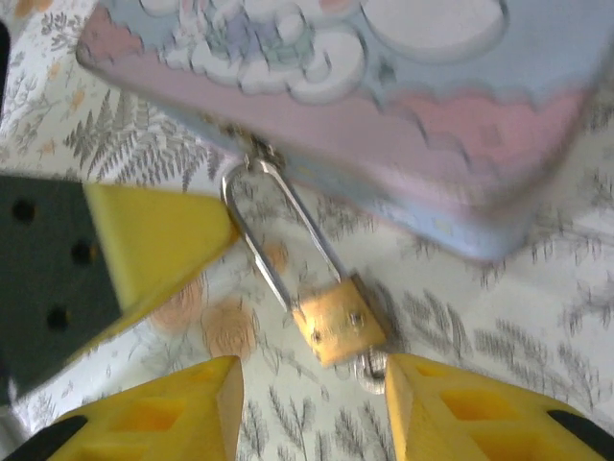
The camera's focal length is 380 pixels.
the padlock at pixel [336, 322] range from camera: 134 mm.
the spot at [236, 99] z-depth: 101 mm.
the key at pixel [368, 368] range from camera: 139 mm.
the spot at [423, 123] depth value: 74 mm.
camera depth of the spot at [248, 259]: 175 mm.
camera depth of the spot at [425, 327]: 134 mm.
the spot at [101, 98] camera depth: 268 mm.
